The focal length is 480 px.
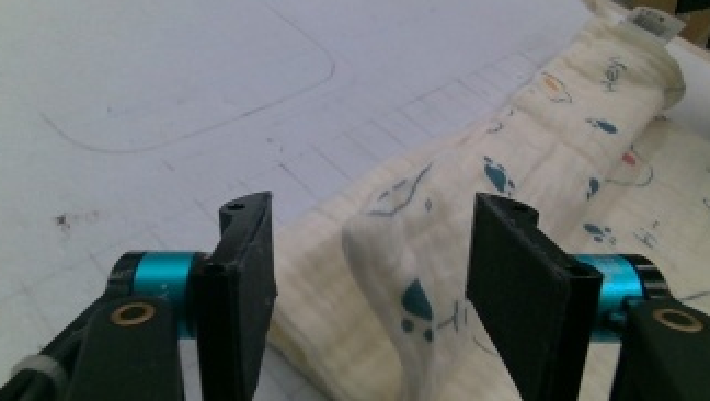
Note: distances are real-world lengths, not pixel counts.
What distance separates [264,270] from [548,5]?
0.417 m

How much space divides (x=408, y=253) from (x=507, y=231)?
35mm

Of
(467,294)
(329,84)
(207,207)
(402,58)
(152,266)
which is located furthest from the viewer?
(402,58)

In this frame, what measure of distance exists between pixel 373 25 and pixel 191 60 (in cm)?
12.7

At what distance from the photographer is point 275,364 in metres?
0.137

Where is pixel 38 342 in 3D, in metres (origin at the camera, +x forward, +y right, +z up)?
(0.122, -0.085, -0.038)

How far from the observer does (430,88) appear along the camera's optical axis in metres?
0.268

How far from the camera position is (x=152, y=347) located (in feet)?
0.188

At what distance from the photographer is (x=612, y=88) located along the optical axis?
274 mm

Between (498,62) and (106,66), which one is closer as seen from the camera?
(106,66)

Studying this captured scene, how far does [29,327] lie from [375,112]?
0.559 feet

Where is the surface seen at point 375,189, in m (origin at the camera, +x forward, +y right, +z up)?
(0.195, 0.008, 0.004)

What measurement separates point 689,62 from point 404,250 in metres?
0.420

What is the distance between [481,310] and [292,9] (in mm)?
240

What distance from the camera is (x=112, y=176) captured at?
0.545 feet

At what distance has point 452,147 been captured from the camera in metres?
0.214

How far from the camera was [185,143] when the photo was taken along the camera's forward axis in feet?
0.613

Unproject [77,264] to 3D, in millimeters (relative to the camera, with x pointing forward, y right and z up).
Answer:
(140, -85, -19)

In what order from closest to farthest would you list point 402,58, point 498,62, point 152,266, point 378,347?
point 152,266 < point 378,347 < point 402,58 < point 498,62

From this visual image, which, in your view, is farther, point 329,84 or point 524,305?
point 329,84

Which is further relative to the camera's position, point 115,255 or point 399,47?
point 399,47

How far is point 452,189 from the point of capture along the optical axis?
16.8 centimetres

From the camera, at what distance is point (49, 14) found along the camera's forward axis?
22.0 centimetres
